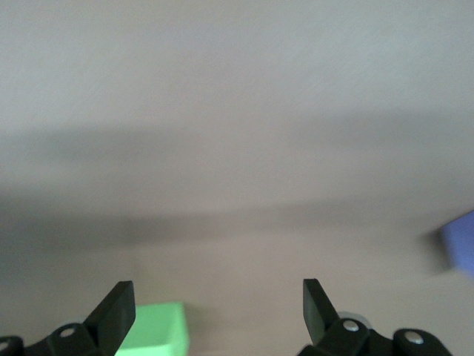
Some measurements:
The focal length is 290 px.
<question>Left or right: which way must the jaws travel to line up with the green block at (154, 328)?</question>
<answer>left</answer>
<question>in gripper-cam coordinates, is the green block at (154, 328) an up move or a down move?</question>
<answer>down</answer>
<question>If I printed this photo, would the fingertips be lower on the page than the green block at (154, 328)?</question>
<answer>no</answer>
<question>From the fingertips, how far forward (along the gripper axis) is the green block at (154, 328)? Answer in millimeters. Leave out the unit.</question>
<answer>120</answer>
